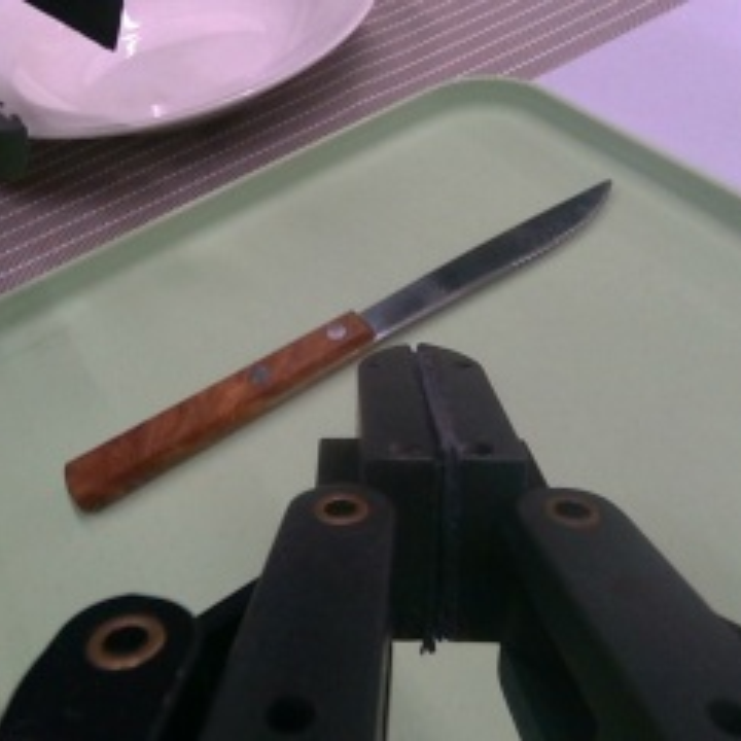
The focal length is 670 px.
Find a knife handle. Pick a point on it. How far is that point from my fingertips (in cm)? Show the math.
Where the fingertips would meet: at (407, 409), depth ≈ 11.2 cm
Knife handle: at (211, 418), depth ≈ 19.4 cm
Ahead = object depth - fingertip depth = 19.4 - 11.2 = 8.2 cm
Right of the fingertips ≈ -5.0 cm
Down from the fingertips ≈ 0.7 cm
Distance = sqrt(ahead^2 + right^2 + down^2) = sqrt(8.2^2 + (-5.0)^2 + 0.7^2) = 9.6 cm
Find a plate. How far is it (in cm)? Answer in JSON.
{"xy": [165, 47], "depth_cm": 35.4}
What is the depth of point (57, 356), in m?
0.231
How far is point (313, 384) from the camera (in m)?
0.207
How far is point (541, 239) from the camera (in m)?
0.227
